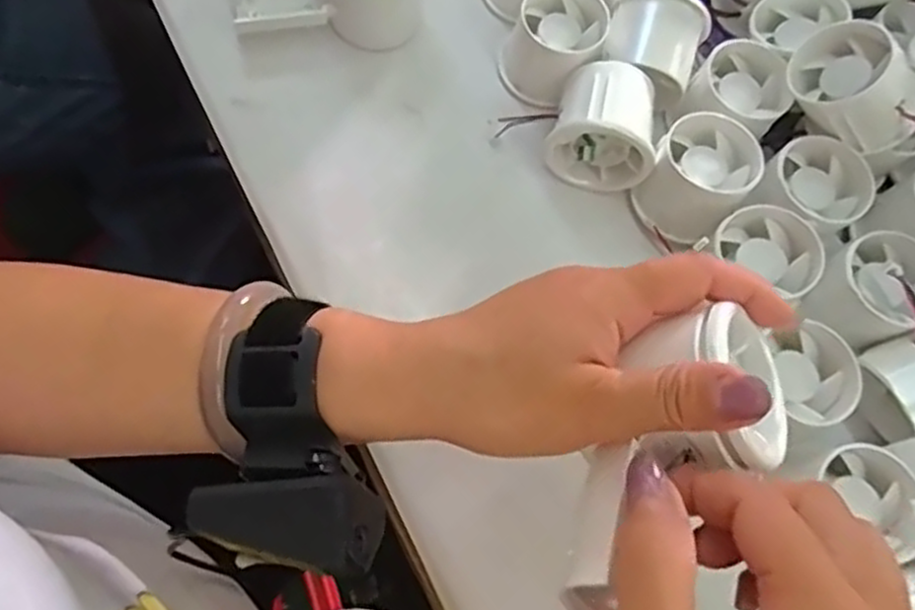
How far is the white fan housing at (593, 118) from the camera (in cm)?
41.3
